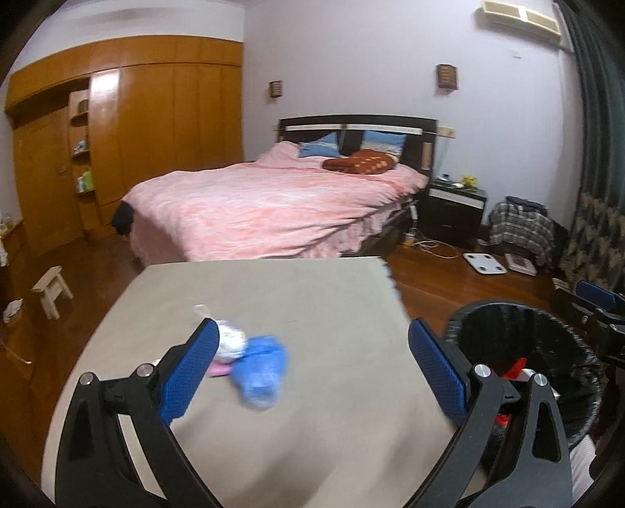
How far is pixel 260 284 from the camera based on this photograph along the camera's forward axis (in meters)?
0.46

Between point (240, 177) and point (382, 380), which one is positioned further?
point (240, 177)

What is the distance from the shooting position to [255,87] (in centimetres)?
285.5

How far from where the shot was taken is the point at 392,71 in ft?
5.81

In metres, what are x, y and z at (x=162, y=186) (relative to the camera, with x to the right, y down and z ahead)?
(-1.004, -0.459, 1.310)

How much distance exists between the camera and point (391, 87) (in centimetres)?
186.3

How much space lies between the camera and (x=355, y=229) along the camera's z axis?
1.12 m

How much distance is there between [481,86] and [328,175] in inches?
67.88

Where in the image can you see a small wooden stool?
(52, 289)

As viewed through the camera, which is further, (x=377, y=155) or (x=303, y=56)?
(x=303, y=56)

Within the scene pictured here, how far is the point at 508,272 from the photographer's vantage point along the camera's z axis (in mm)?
1373

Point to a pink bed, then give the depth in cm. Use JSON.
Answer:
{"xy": [273, 207], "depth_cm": 84.0}

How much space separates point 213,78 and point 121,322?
12.020ft

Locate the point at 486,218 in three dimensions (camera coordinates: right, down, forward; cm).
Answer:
(159.2, -35.2, 179.1)

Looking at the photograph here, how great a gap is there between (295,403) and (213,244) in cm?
51.5

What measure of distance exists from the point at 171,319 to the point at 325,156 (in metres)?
2.21

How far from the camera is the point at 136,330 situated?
1.058ft

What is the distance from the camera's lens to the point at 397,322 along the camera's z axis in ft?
1.19

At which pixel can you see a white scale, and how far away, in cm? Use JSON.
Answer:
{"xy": [484, 265], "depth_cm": 146.1}

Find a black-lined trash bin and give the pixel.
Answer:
(523, 352)

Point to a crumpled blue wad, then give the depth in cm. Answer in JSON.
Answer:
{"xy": [261, 365], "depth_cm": 25.3}

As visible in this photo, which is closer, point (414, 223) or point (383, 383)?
point (383, 383)

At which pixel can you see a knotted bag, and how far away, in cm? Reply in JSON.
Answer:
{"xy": [230, 340], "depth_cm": 25.8}
